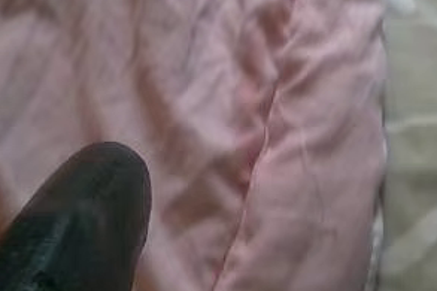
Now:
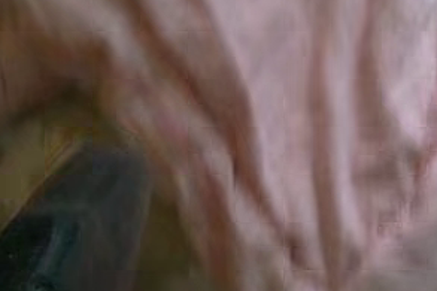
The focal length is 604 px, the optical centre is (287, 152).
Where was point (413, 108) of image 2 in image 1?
[213, 111]
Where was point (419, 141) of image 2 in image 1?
[231, 146]
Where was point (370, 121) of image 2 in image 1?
[166, 143]
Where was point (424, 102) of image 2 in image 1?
[225, 101]
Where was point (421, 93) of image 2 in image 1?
[219, 92]
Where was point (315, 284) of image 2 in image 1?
out of view
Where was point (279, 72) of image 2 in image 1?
[36, 118]
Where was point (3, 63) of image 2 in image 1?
out of view
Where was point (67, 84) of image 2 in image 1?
out of view
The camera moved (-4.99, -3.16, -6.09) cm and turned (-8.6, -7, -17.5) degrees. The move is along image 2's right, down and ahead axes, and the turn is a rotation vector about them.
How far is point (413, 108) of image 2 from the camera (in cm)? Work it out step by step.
In image 1: (213, 111)
Lens distortion: small
Corrected for the turn = (213, 111) rotated by (8.6, 7, 17.5) degrees = (315, 10)
Parallax in x = 315 - 413 = -98 px
Pixels from centre = 315 - 287 = 28 px
Depth = (focal length * move right - pixels from centre * move ahead) / parallax = (604 * (-4.99) - 28 * (-6.09)) / (-98) = (-3013.96 - (-170.52)) / (-98) = -2843.44 / (-98) = 29.0 cm
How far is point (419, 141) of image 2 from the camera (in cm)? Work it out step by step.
In image 1: (231, 146)
Lens distortion: small
Corrected for the turn = (231, 146) rotated by (8.6, 7, 17.5) degrees = (322, 50)
Parallax in x = 322 - 419 = -97 px
Pixels from centre = 322 - 287 = 35 px
Depth = (focal length * move right - pixels from centre * move ahead) / parallax = (604 * (-4.99) - 35 * (-6.09)) / (-97) = (-3013.96 - (-213.15)) / (-97) = -2800.81 / (-97) = 28.9 cm
